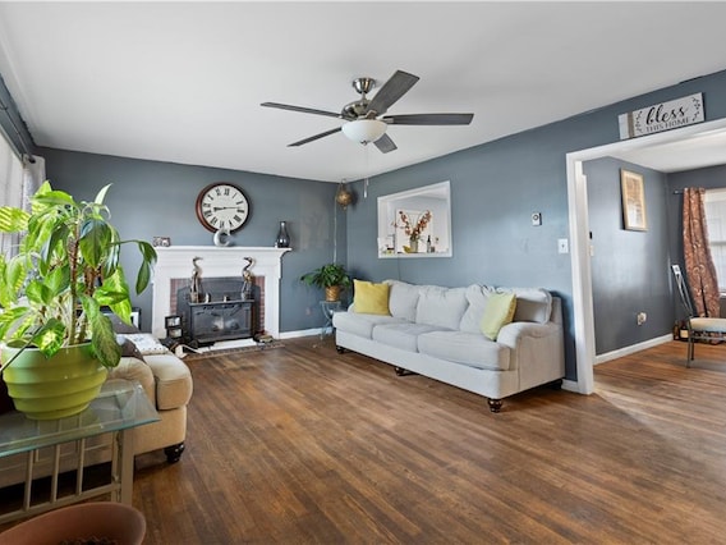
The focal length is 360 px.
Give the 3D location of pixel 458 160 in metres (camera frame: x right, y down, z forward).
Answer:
(1.12, -1.34, 4.40)

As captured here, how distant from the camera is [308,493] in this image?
182cm

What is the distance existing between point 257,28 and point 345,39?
0.50m

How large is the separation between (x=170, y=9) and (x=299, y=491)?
256 cm

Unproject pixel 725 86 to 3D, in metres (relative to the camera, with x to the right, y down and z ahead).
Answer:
(2.46, -1.27, 2.60)

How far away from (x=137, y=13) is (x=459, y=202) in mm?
3482

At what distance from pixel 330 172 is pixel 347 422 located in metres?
3.81

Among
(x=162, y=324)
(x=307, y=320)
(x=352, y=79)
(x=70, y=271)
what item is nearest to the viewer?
(x=70, y=271)

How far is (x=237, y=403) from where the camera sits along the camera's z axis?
2.97 m

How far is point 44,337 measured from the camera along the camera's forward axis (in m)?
1.25

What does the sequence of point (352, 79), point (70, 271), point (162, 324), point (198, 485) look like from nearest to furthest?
point (70, 271) < point (198, 485) < point (352, 79) < point (162, 324)

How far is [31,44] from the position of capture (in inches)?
82.3

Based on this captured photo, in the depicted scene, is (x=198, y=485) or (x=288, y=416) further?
(x=288, y=416)

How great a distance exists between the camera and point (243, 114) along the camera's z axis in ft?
10.4

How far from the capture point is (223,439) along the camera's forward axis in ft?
7.73

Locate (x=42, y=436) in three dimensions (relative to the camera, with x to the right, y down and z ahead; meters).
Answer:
(-1.14, 0.58, 1.23)

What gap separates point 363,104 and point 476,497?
2.37 m

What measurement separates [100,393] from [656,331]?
6.16 meters

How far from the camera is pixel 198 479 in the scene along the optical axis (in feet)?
6.29

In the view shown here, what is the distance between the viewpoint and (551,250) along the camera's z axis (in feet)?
11.6

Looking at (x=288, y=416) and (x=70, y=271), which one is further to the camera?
(x=288, y=416)

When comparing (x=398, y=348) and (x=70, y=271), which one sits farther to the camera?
(x=398, y=348)

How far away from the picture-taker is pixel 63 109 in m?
2.99
